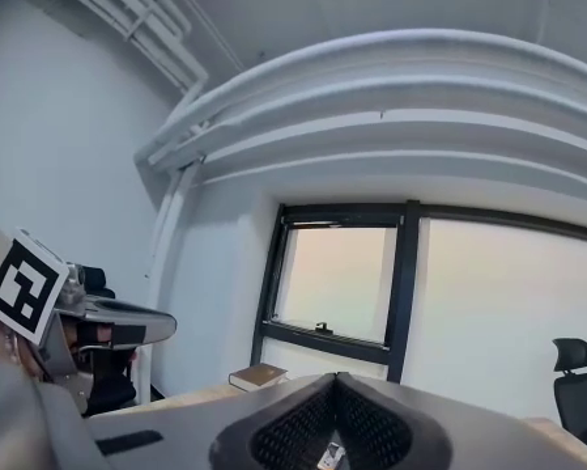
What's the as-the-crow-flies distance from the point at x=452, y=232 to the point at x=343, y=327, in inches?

My estimate is 33.7 in.

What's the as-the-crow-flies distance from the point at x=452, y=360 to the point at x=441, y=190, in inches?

My estimate is 34.8 in.

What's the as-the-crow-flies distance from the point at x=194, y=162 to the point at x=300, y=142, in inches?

My estimate is 34.2 in.

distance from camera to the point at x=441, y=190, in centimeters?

The point at x=441, y=190 sits about 82.6 cm away.

